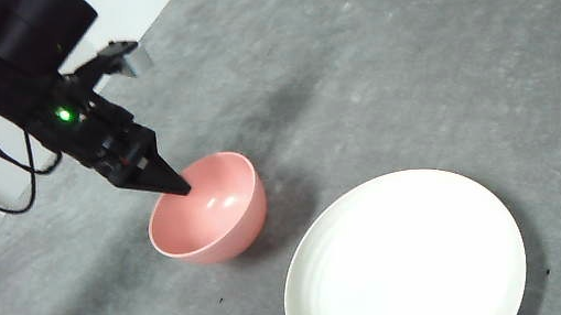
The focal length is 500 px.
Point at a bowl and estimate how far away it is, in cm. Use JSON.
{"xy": [209, 212], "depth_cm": 54.2}
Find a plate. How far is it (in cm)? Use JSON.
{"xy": [405, 280], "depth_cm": 41.5}
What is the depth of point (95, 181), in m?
0.72
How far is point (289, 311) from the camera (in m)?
0.42
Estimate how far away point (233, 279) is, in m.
0.50
